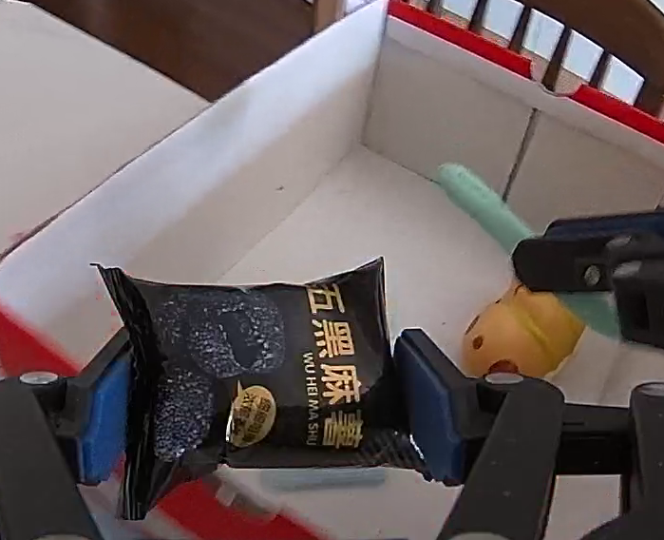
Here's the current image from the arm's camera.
farther item, the surface at <361, 521> vs the surface at <184, 34>: surface at <184, 34>
sensor-to-surface at <174, 143> distance (cm): 27
the surface at <18, 288> range from camera (cm): 23
Distance (the surface at <63, 140>, the surface at <162, 9>) (cm): 175
closer to viewer the surface at <49, 28> vs the surface at <162, 9>: surface at <49, 28>
the surface at <63, 140> z distance from camera (cm): 42
